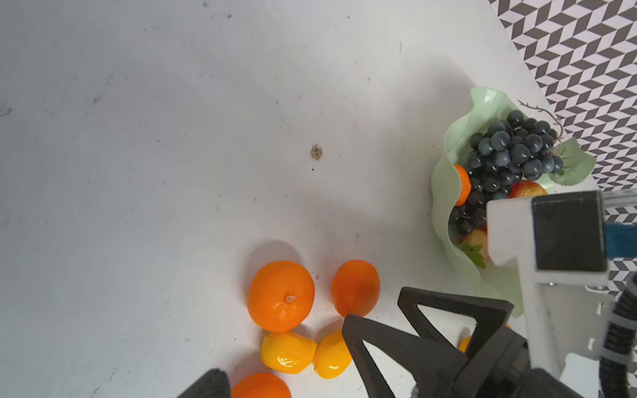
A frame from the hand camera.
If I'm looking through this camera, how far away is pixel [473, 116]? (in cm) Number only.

30.8

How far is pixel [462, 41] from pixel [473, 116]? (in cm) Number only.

13.9

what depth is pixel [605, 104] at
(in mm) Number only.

509

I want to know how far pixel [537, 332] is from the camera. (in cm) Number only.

12.1

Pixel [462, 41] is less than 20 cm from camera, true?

no

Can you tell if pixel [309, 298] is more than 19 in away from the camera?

no

